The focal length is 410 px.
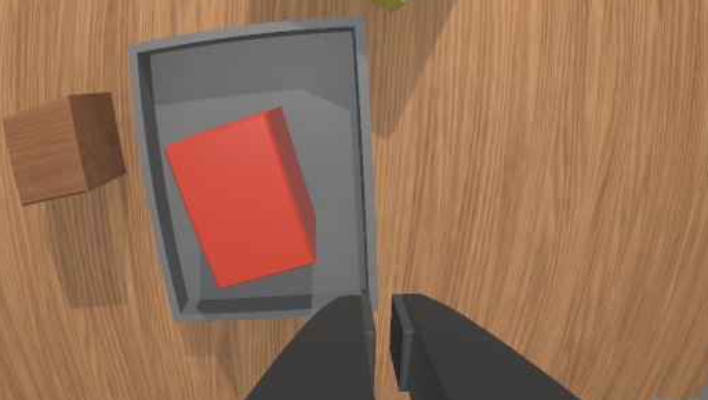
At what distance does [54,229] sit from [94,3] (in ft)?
0.389

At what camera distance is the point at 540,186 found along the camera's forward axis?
0.631 ft

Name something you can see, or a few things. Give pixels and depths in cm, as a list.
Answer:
- tray (318, 135): 17.4 cm
- block (246, 197): 12.5 cm
- cube (64, 146): 12.9 cm

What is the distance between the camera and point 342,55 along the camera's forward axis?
16.6 centimetres

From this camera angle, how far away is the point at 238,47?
0.526 feet

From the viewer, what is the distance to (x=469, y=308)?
20.7cm

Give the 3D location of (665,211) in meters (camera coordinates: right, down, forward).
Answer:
(0.197, 0.006, 0.205)

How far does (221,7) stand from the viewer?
158 millimetres

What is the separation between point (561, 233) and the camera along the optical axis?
7.91 inches

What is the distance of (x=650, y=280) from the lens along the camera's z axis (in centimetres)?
21.8

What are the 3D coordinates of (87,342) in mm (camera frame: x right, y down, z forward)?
(-158, 84, 195)

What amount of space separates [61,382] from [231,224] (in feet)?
0.675

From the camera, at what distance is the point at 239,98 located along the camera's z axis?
0.166m
